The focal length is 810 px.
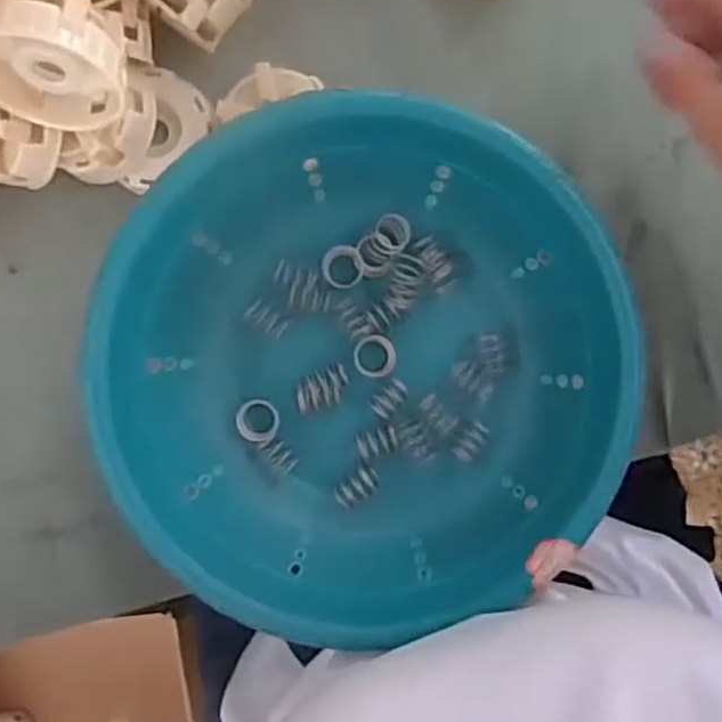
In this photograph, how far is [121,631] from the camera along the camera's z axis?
1.223 m

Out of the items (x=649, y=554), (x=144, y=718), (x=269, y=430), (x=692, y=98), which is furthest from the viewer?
(x=144, y=718)

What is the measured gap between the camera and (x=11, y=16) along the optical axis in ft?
1.182

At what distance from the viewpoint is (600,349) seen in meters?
0.408

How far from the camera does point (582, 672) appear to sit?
0.945 feet

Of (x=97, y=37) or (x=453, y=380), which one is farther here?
(x=453, y=380)

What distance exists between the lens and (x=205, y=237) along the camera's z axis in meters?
0.422

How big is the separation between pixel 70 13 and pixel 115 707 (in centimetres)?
108.4

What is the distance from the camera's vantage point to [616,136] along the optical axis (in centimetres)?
47.1

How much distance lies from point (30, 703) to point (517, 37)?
113.8cm

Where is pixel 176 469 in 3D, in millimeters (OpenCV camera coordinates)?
(-96, 57, 424)

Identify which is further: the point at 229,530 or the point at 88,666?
the point at 88,666

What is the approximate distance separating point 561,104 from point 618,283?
0.447 ft

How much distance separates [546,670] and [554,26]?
359 mm

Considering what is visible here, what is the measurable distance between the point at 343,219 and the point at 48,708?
102.7 centimetres

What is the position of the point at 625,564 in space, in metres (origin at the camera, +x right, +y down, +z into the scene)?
(0.167, 0.128, 0.494)

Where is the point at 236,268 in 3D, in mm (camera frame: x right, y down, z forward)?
(-69, -51, 456)

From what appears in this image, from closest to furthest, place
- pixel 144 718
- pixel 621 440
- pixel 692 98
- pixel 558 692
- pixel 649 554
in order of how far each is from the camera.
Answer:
pixel 558 692, pixel 692 98, pixel 621 440, pixel 649 554, pixel 144 718

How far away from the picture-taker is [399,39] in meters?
0.483

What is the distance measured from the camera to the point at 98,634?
1214mm

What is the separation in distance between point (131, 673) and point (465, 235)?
3.284ft

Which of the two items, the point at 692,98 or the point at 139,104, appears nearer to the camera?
the point at 692,98

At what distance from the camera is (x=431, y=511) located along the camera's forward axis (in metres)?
0.456
